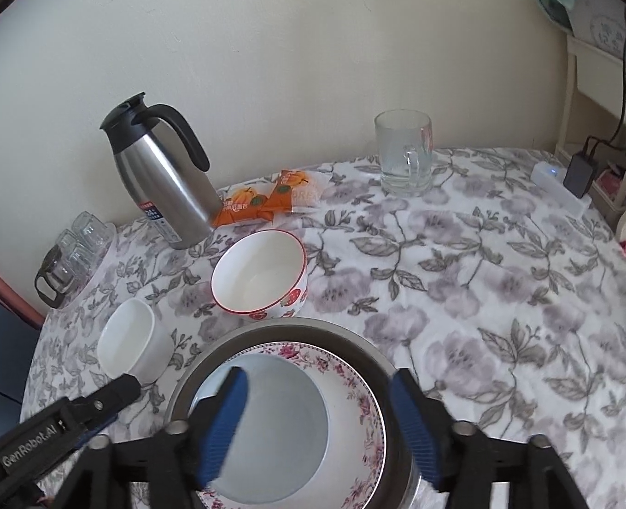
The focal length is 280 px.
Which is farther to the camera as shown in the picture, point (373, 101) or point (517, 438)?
point (373, 101)

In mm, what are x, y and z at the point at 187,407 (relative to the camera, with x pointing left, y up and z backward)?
(122, -141, -222)

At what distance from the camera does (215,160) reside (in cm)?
53.8

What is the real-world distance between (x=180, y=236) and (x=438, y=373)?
430 mm

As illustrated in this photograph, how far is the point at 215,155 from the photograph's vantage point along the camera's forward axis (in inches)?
20.87

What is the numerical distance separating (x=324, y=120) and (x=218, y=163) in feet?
0.755

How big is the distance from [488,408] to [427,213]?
10.05 inches

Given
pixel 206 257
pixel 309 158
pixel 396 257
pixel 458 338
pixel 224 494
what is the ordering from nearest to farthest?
pixel 224 494
pixel 458 338
pixel 396 257
pixel 206 257
pixel 309 158

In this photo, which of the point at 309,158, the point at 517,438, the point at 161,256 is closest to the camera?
the point at 517,438

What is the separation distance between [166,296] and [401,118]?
0.440 meters

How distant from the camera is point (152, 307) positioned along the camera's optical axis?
391 millimetres

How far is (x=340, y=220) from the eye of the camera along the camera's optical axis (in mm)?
394

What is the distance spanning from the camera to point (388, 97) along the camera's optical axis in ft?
1.456

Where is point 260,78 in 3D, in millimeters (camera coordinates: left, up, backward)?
(90, 312, -422)

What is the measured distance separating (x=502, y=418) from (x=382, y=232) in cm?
26.4

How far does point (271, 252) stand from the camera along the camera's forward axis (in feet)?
1.166

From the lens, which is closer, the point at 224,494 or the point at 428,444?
the point at 428,444

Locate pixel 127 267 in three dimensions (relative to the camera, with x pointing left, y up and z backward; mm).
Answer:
(381, -12, -493)

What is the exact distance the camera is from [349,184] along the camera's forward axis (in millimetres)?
453

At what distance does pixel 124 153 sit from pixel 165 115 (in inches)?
3.64

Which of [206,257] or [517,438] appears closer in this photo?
[517,438]

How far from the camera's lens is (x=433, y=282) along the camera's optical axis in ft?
0.985

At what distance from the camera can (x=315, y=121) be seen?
1.591 ft
